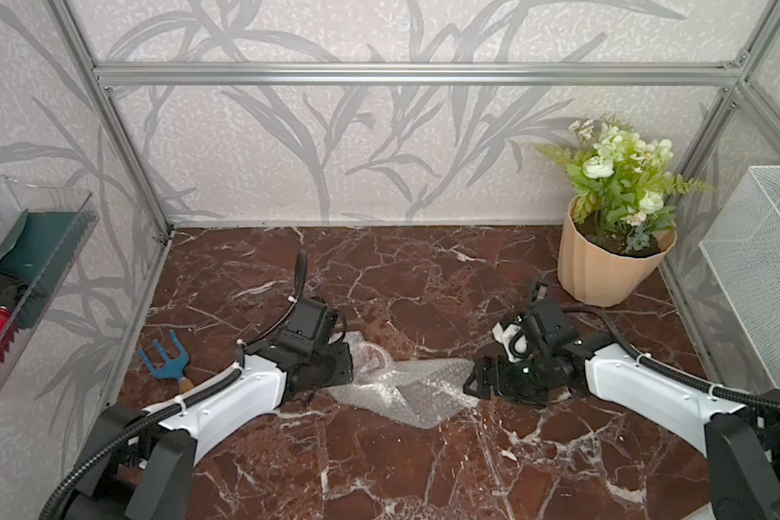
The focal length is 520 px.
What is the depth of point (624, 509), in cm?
83.0
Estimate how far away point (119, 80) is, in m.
0.952
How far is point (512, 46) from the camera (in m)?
0.945
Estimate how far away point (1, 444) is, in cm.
76.5
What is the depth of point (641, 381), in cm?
57.1
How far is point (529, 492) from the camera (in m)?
0.850
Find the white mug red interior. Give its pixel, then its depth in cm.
(370, 360), 91.8 cm
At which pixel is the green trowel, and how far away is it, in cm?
(27, 268), 72.9 cm
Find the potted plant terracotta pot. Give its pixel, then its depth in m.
(618, 223), 1.035 m
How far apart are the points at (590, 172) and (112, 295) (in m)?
0.959
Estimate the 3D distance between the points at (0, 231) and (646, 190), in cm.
100.2
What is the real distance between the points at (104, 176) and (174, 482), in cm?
79.5
